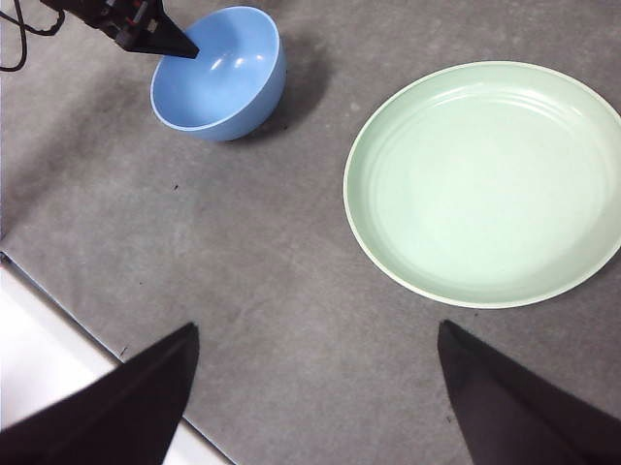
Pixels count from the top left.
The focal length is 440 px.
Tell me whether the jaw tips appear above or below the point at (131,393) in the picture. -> above
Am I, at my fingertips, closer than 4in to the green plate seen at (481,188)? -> no
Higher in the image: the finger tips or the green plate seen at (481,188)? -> the green plate seen at (481,188)
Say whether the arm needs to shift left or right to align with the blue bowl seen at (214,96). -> left
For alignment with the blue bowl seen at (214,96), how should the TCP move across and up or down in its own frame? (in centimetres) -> left 10.5; up 3.9
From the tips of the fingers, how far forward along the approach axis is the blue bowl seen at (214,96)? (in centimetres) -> 36.1
